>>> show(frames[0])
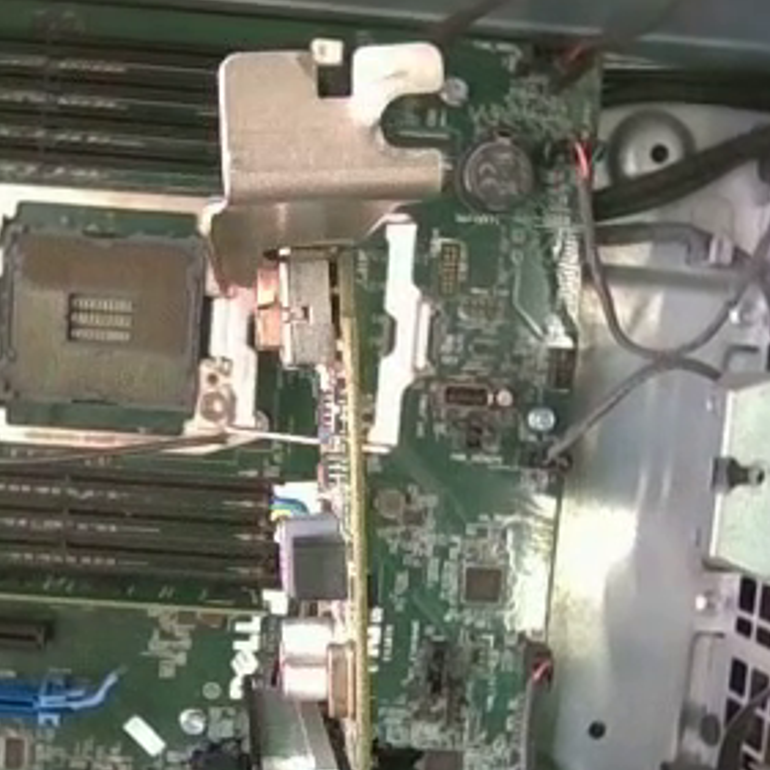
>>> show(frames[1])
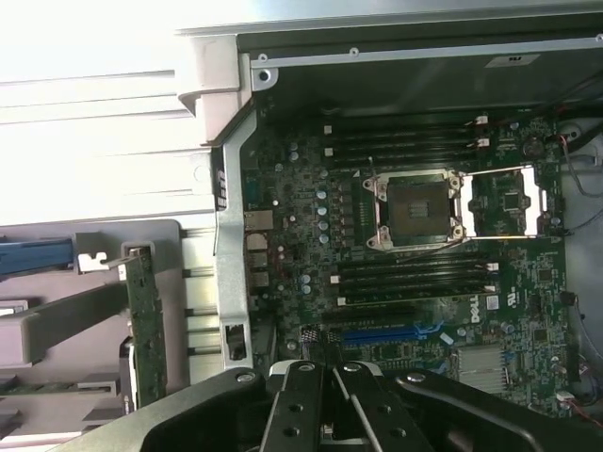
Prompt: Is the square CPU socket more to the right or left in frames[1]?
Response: right

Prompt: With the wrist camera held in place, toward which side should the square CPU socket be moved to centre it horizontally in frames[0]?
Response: right

